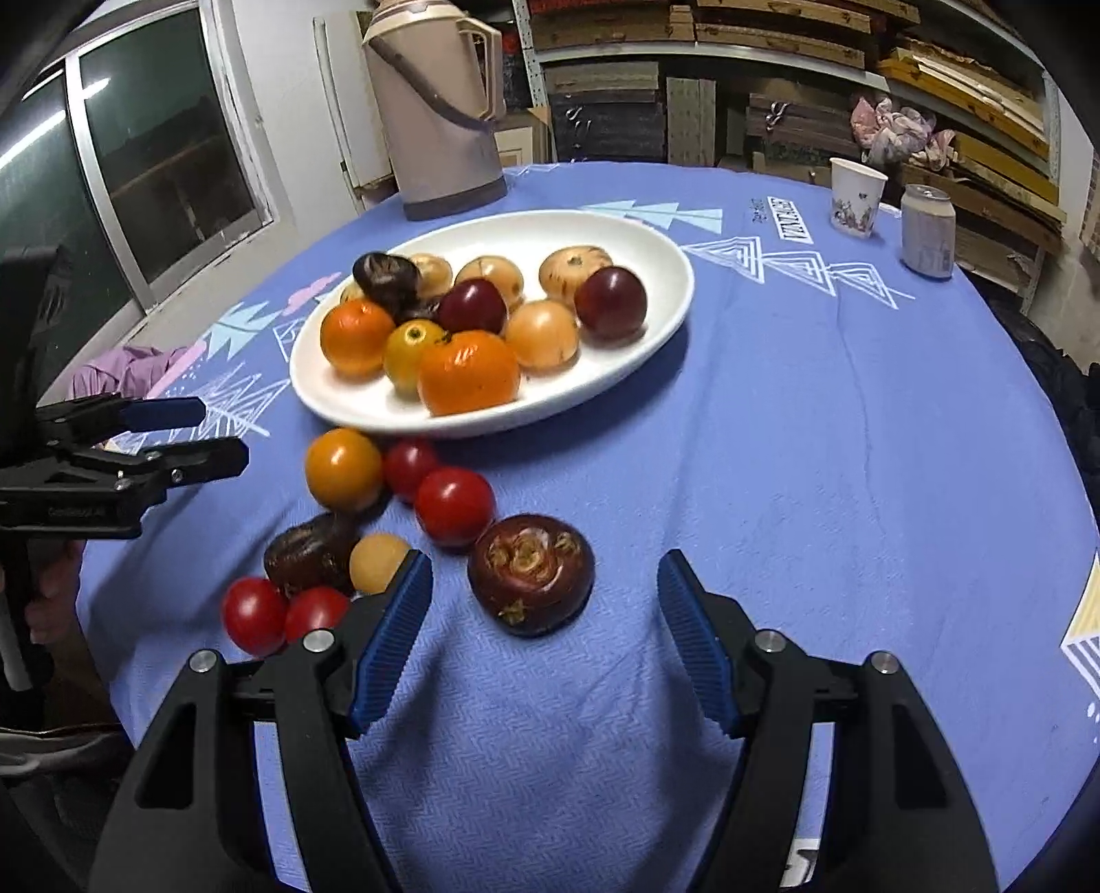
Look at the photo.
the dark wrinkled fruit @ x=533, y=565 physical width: 41 mm.
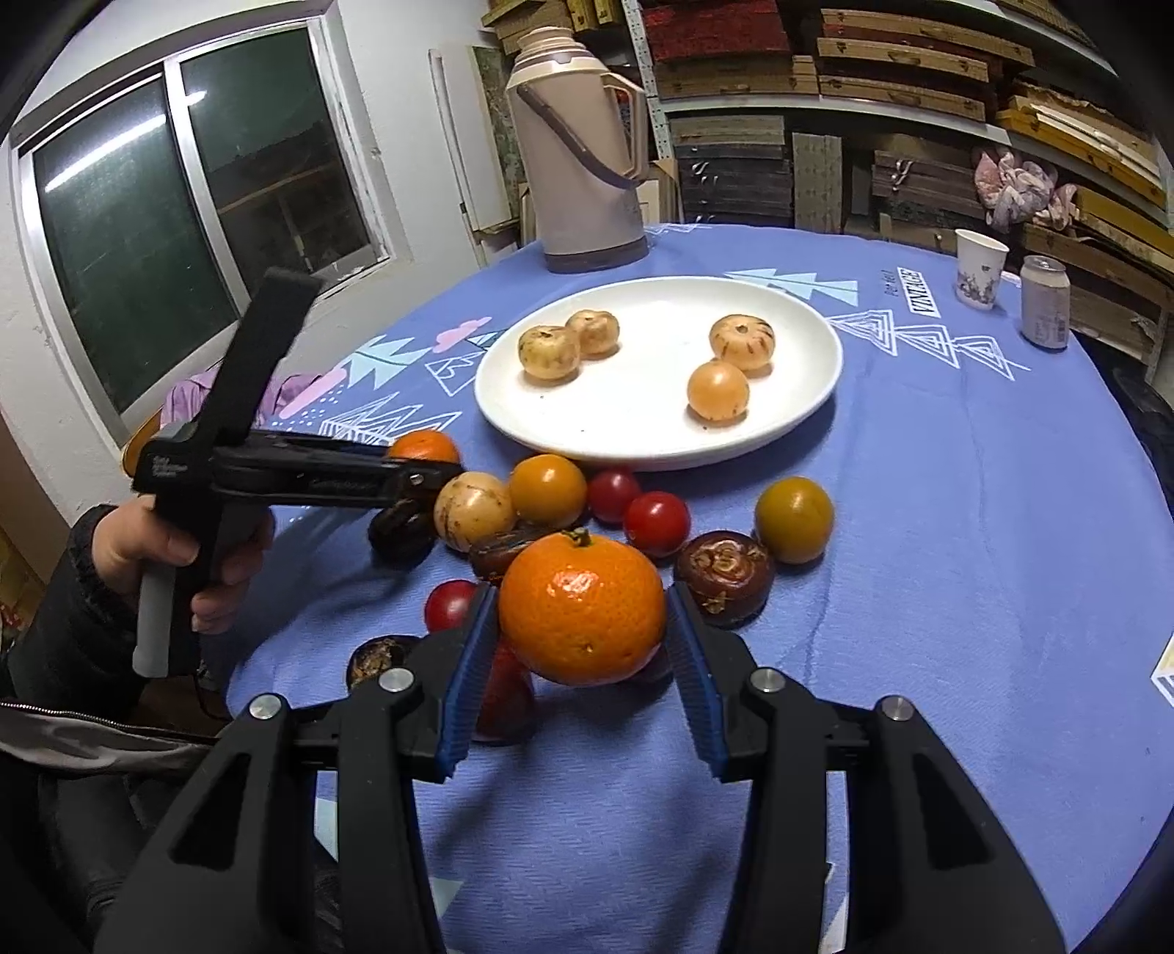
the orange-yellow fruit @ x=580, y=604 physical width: 43 mm.
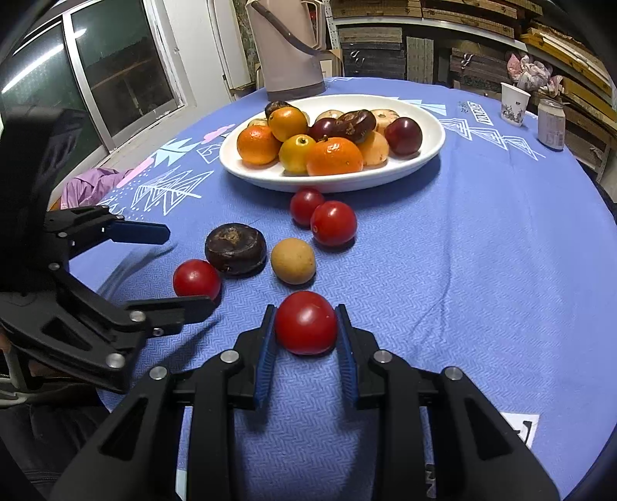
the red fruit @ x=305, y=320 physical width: 29 mm.
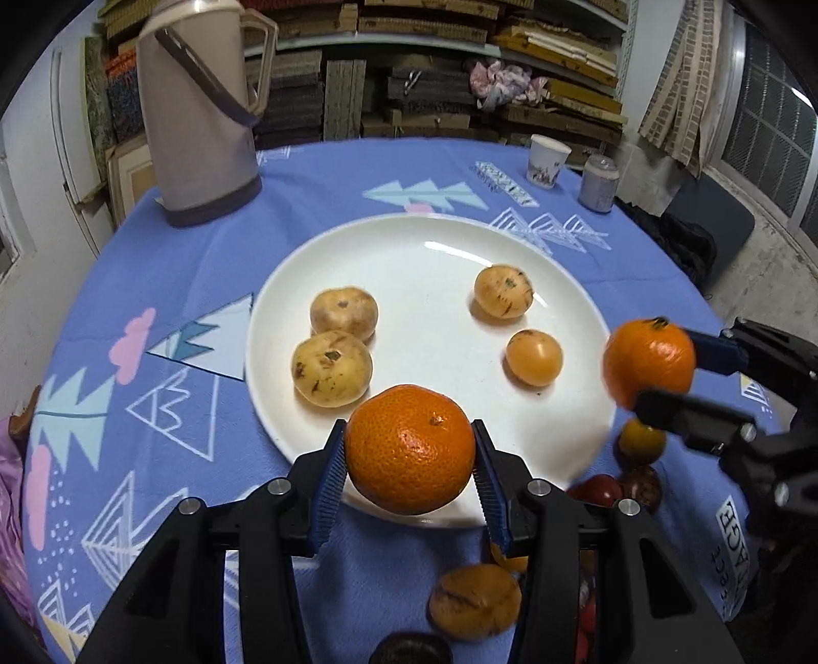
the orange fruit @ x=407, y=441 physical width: 43 mm.
